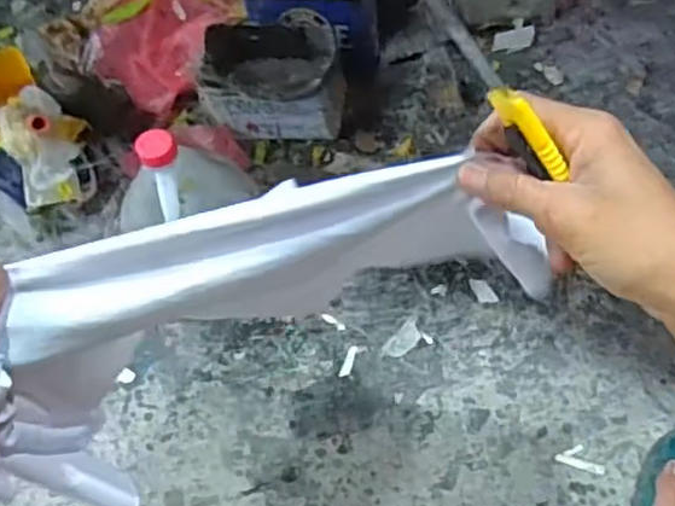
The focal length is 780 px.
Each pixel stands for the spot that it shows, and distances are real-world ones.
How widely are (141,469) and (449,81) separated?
0.642m

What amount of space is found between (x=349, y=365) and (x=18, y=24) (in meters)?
0.760

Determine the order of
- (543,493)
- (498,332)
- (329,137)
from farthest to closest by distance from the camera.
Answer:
1. (329,137)
2. (498,332)
3. (543,493)

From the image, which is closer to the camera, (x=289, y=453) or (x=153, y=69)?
(x=289, y=453)

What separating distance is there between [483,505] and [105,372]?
19.56 inches

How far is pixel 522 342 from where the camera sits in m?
0.914

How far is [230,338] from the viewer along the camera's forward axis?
0.973m

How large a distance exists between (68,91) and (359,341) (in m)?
0.585

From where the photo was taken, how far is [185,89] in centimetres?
109.5

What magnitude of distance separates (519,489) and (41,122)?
670 millimetres

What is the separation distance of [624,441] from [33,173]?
74.3cm

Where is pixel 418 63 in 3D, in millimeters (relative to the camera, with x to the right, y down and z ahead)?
(117, -272, 1114)

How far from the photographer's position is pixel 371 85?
3.559 feet

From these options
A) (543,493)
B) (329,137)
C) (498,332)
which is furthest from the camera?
(329,137)

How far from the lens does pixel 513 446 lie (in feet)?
2.828

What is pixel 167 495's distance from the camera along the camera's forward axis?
2.992ft

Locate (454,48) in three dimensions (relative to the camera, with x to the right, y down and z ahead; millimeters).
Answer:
(169, -294, 1109)

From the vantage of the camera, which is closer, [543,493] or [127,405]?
[543,493]

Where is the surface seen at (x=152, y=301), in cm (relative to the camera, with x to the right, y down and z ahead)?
(-9.1, 2.4, 40.3)

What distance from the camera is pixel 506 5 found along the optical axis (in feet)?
3.578

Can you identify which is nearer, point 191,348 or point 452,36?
point 191,348

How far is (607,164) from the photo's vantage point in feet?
1.078

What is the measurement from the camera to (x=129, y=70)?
43.81 inches
